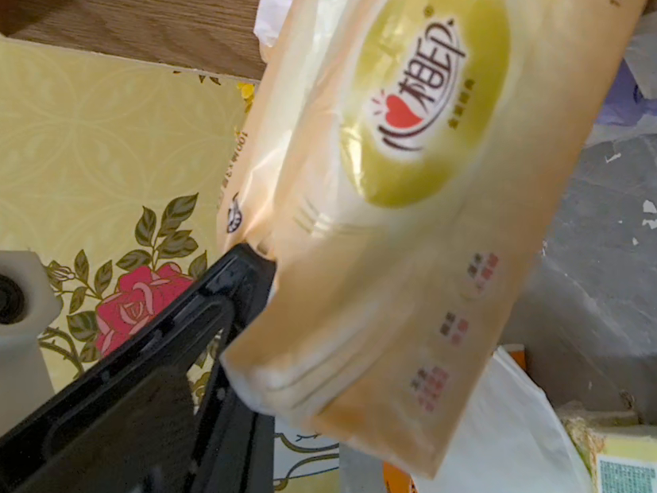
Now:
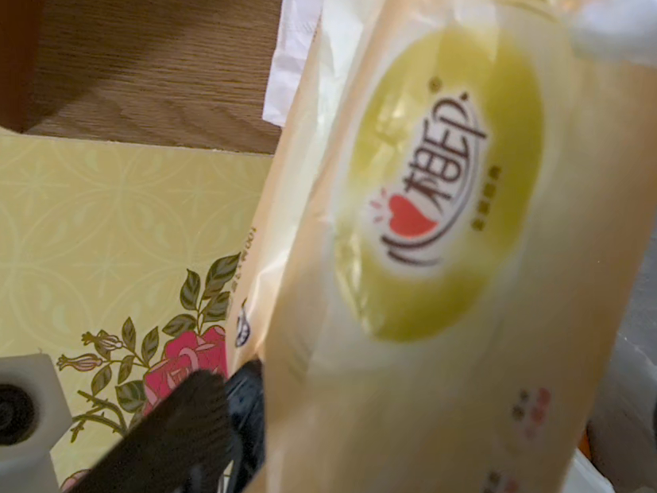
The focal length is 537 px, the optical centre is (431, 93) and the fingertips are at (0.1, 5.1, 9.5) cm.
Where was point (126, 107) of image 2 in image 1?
[110, 21]
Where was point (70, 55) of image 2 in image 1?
out of view
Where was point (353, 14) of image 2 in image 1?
out of view
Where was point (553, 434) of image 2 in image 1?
[497, 288]
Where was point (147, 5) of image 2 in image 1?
out of view
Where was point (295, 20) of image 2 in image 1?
out of view
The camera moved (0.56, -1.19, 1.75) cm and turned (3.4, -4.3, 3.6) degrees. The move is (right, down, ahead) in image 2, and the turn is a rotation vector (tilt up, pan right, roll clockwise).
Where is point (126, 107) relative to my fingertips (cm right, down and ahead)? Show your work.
Same point in image 1: (110, 21)
Lens distortion: small
Without the rotation = (110, 21) rotated by (-3.4, 4.3, -3.6) degrees = (161, 74)
Disparity in x = 161 - 126 = 35 px
Pixels from centre = 161 - 431 = -270 px
Depth = (focal length × move right - pixels from centre × move ahead) / disparity = (537 × 0.56 - (-270) × 1.75) / 35 = (300.72 - (-472.5)) / 35 = 773.22 / 35 = 22.1 cm
Right of the camera = (x - centre x) × depth / focal length = (126 - 431) × 22.1 / 537 = -12.6 cm
Down from the camera = (y - centre y) × depth / focal length = (107 - 93) × 22.1 / 537 = 0.6 cm
From the fingertips = (right, down, depth) - fingertips = (-12.6, 0.6, 22.1) - (0.1, 5.1, 9.5) = (-12.7, -4.5, 12.6) cm
Would the fingertips close on that exact spot? no
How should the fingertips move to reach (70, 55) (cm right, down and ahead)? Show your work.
Same point in image 1: out of view, so can't triangulate
Estimated depth ≈ 21.3 cm
Right of the camera = (x - centre x) × depth / focal length = (70 - 431) × 21.3 / 537 = -14.3 cm
Down from the camera = (y - centre y) × depth / focal length = (55 - 93) × 21.3 / 537 = -1.5 cm
From the fingertips = (right, down, depth) - fingertips = (-14.3, -1.5, 21.3) - (0.1, 5.1, 9.5) = (-14.4, -6.6, 11.8) cm
Would the fingertips close on that exact spot? no
